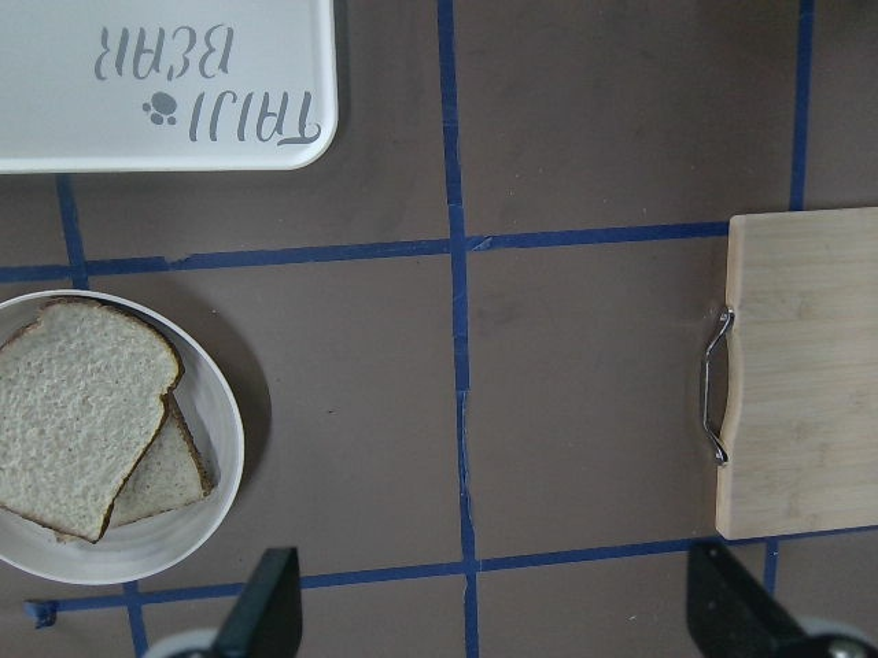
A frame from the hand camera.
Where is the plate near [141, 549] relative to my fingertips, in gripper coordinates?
It's 21.8 cm to the left, 12.2 cm down and 26.2 cm forward.

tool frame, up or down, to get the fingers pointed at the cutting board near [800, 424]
You'd move down.

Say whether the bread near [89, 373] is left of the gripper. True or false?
true

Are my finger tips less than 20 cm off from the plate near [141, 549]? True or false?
false

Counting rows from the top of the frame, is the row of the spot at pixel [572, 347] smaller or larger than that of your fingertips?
The row number is smaller for the spot at pixel [572, 347].

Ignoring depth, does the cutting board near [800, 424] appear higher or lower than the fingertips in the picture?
In the picture, the cutting board near [800, 424] appears higher than the fingertips.

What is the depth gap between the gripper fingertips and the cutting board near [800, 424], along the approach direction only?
29.6 cm from the fingertips.

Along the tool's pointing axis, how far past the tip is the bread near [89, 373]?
23.0 cm from the fingertips.

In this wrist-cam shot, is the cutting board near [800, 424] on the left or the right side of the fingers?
Pretty sure it's right.

